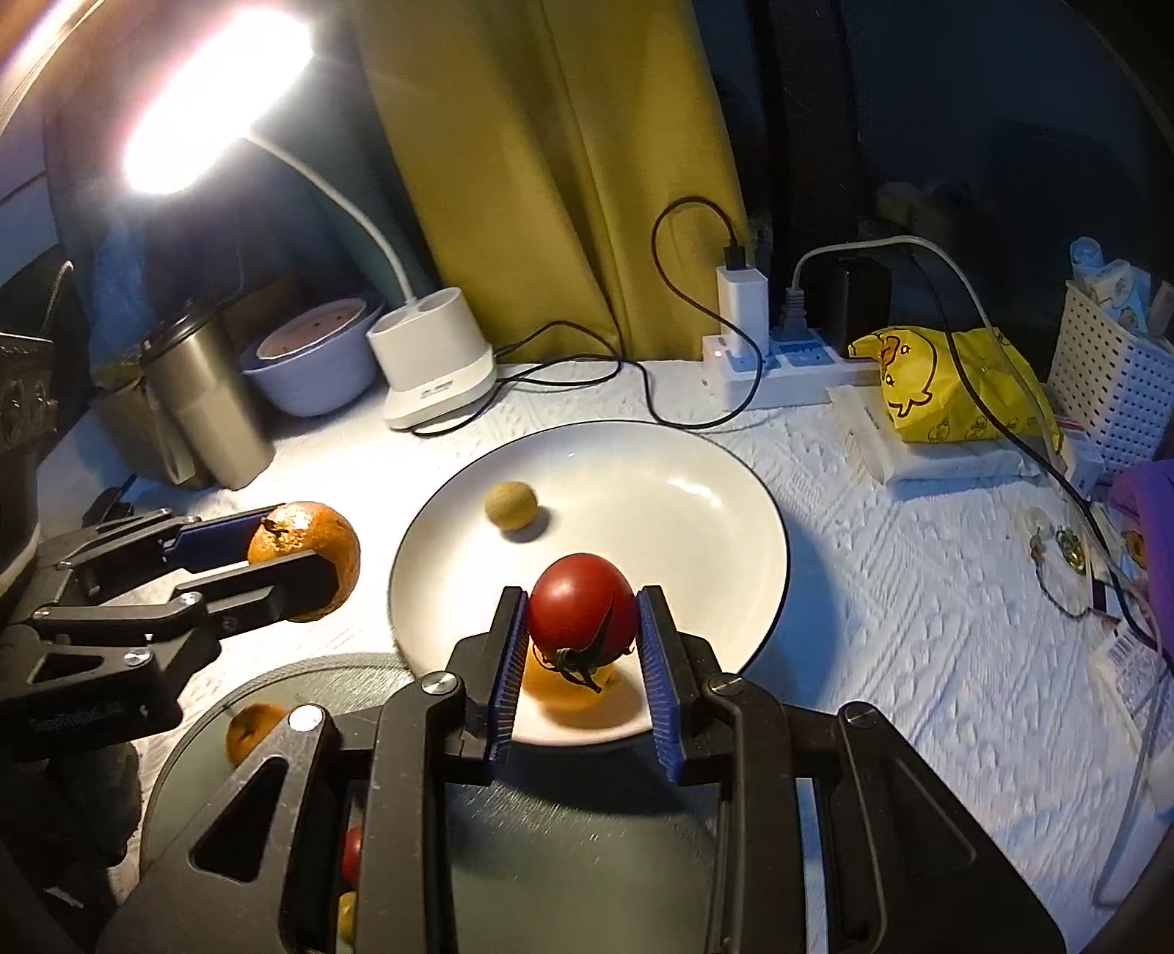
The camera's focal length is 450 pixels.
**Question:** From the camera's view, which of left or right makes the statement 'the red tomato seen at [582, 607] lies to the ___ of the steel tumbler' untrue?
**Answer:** Left

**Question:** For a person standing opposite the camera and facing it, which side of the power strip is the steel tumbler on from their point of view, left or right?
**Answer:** Right

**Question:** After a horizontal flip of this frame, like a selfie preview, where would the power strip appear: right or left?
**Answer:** Left

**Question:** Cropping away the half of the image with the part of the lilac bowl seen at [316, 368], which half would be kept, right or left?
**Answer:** Right

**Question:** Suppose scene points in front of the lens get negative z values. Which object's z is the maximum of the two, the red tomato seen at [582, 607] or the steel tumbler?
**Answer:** The red tomato

